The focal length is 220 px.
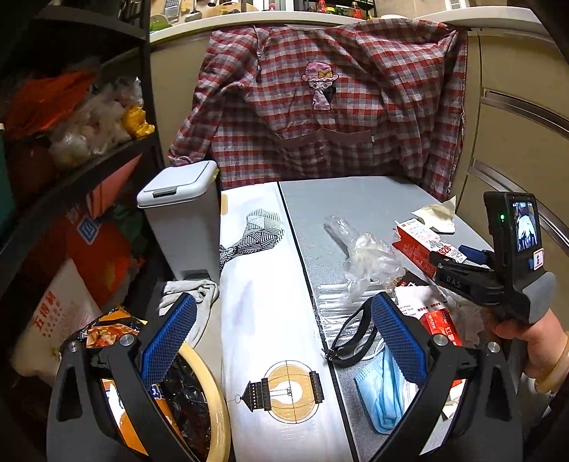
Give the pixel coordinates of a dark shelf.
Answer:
[119, 151]

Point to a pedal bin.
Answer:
[180,213]

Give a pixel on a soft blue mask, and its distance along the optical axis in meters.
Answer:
(383, 394), 0.137 meters

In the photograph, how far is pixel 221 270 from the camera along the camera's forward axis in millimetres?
326

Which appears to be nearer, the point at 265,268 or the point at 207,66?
the point at 265,268

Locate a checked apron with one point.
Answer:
(320, 117)

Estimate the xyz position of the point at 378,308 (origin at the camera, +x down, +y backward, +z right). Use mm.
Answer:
(40, -101, 48)

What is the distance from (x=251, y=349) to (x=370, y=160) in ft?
1.858

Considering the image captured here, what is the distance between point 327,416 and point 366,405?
35 millimetres

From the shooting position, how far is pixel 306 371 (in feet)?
0.574

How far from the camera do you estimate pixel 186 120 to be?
0.541 m

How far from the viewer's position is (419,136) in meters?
0.422

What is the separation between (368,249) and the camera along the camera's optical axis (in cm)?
24.9

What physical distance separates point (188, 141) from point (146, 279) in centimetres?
43.0

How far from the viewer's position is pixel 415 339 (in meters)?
0.066

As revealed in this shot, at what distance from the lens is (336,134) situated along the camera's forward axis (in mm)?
562

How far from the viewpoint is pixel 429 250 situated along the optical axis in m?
0.255

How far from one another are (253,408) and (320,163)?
636 mm

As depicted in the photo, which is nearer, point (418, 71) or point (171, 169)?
point (418, 71)

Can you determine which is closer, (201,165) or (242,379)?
(242,379)

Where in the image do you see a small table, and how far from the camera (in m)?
[356,202], 0.442 m

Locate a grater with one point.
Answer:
(171, 10)

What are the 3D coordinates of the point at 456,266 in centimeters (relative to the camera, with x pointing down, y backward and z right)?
(3.7, -17.6, 18.1)
